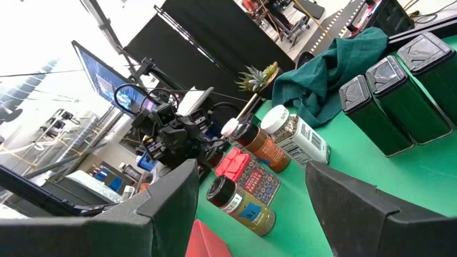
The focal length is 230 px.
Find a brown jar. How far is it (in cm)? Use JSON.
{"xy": [251, 136], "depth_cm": 40.1}
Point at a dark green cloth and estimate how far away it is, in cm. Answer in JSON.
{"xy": [307, 86], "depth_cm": 44.3}
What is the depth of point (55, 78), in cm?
364.7
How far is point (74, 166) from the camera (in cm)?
390.9
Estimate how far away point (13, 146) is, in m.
3.560
